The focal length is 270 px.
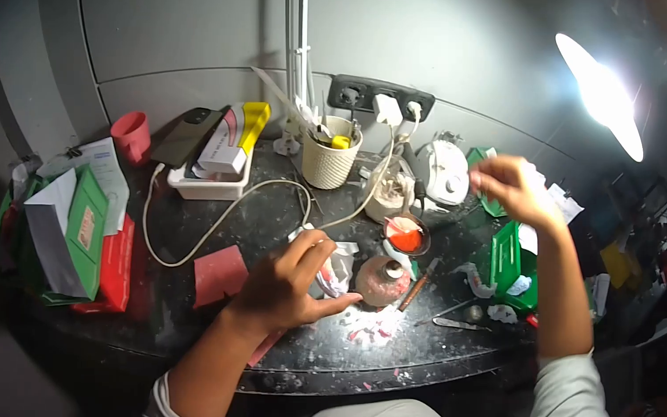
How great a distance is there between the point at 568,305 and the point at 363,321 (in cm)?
31.8

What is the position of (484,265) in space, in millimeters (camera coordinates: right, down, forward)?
(317, 112, 496)

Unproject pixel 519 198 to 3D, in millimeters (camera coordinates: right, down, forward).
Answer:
(235, -19, 285)

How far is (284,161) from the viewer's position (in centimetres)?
53.7

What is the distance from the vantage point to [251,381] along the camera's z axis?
0.30m

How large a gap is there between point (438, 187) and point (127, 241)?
602 mm

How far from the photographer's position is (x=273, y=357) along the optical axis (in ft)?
1.08

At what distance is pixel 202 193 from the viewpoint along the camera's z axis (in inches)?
17.17

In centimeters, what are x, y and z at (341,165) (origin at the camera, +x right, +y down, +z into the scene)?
(1.3, -7.6, 47.9)

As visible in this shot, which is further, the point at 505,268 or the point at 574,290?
the point at 505,268

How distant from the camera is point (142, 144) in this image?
42.1 cm

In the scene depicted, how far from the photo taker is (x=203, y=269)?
0.38 metres

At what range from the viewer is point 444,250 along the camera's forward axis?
0.50 metres

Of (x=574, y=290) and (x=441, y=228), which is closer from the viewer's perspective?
(x=574, y=290)

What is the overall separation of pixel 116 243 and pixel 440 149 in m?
0.64

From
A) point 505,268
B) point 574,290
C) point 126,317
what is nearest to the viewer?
point 574,290

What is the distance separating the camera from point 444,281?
1.496 feet

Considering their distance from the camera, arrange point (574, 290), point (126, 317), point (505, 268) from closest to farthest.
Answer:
point (574, 290)
point (126, 317)
point (505, 268)

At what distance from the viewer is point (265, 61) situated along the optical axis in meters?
0.44

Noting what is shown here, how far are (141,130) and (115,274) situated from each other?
0.902 feet

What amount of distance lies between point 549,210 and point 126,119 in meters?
0.71

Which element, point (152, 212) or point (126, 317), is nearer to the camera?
point (126, 317)

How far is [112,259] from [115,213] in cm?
6.9
